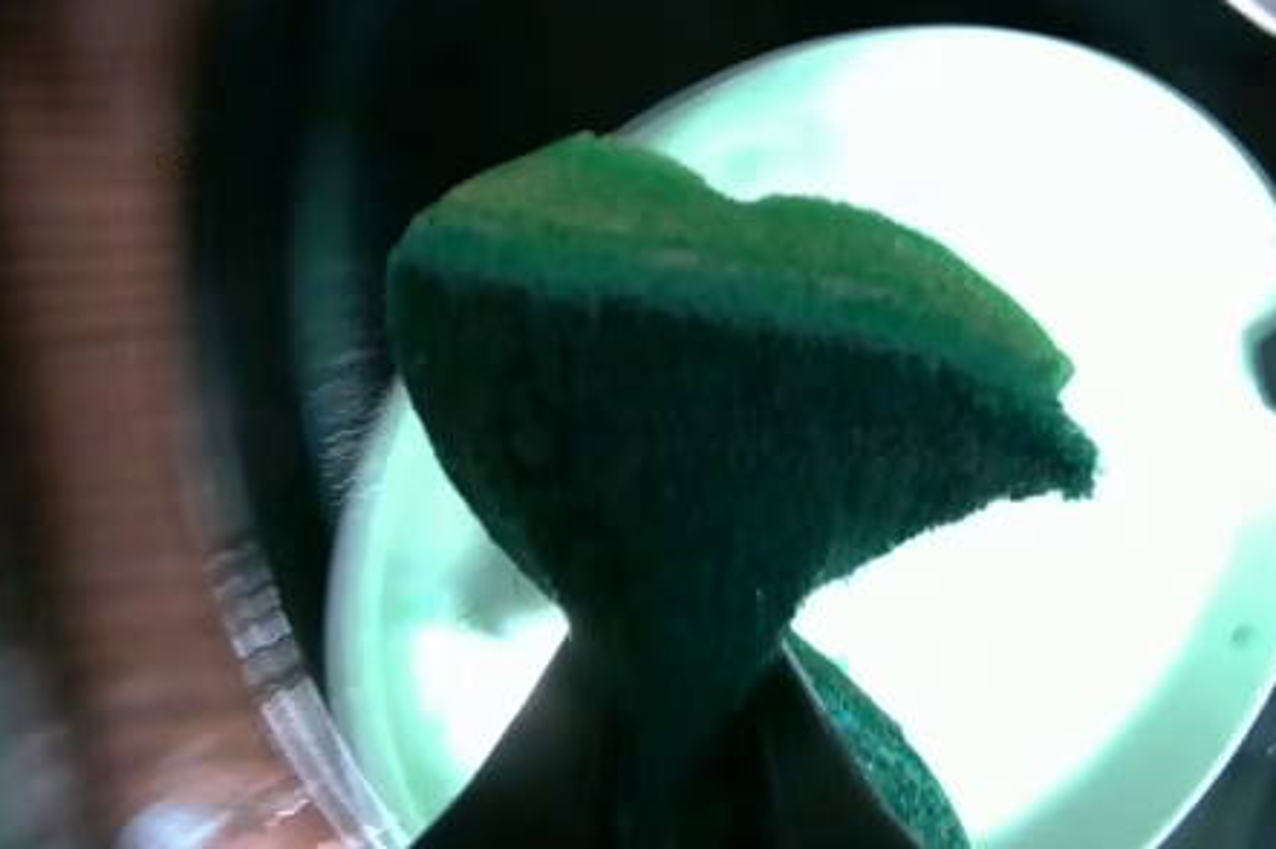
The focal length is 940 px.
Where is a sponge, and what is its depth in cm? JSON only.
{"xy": [731, 388], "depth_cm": 7.2}
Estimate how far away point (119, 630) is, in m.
0.15
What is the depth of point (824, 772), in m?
0.06
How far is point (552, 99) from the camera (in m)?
0.15
